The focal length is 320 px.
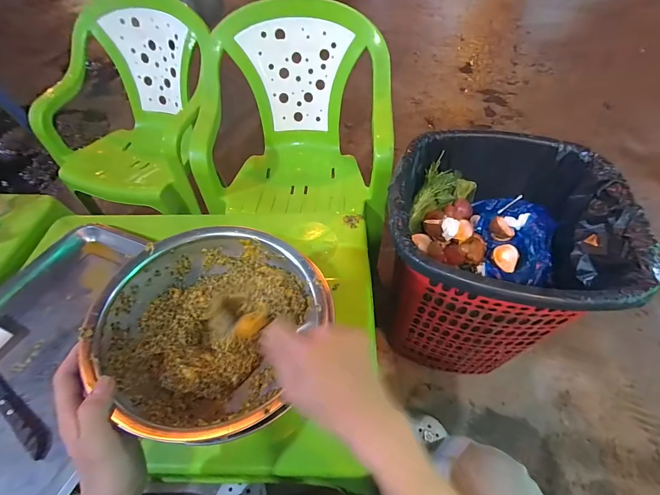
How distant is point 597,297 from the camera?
0.46 metres

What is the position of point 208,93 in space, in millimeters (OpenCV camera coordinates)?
(-332, -422, 878)

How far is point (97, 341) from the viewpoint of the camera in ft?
1.05

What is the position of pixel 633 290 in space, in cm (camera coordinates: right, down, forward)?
(43.6, 6.2, 46.2)

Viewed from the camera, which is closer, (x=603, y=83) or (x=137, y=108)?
(x=137, y=108)

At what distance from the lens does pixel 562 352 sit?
0.90 m

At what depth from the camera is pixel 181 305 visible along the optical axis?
0.40 meters

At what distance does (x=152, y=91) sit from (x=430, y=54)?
1.68 m

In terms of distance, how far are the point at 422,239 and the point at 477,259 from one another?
0.13 meters

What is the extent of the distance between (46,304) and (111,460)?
380 mm

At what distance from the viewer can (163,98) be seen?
3.457ft

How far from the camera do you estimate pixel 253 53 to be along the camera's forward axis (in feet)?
2.86

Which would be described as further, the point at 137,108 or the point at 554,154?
the point at 137,108

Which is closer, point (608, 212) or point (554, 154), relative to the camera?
point (608, 212)

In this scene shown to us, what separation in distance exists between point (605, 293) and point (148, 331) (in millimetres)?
616

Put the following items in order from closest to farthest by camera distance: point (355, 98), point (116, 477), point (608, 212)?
point (116, 477), point (608, 212), point (355, 98)

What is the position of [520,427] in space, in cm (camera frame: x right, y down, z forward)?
(46.6, 44.0, 78.6)

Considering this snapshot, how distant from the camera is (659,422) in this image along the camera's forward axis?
82.8 cm

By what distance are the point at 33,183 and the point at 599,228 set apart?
225.1 centimetres

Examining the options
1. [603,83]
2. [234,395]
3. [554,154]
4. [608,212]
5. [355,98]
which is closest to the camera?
[234,395]

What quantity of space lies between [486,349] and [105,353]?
0.70 m

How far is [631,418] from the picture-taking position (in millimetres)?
826

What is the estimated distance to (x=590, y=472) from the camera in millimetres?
767
